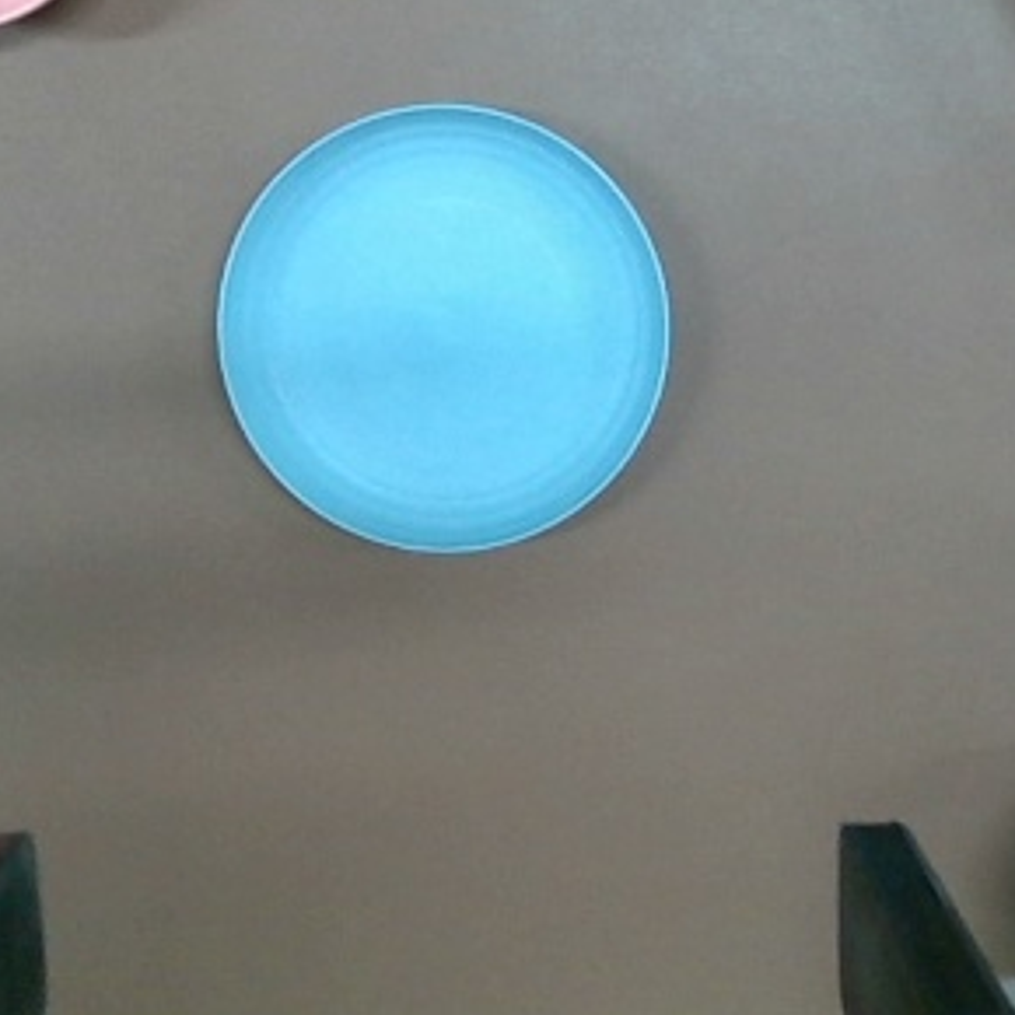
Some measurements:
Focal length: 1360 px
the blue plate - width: 0.203 m
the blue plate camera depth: 0.618 m
